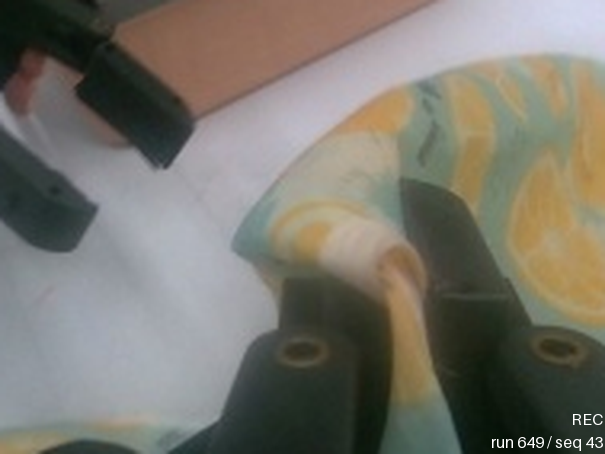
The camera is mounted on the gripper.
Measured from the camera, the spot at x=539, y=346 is 7 cm away.
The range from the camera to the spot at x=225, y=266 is 30 cm.
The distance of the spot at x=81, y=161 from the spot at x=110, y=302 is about 10 cm.
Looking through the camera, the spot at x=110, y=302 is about 30 cm away.
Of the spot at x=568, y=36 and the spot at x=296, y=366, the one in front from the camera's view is the spot at x=296, y=366.
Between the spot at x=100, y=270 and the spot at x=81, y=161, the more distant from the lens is the spot at x=81, y=161.
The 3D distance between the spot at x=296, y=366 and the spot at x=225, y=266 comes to 23 cm.
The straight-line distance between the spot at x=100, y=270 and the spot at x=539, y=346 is 27 cm.
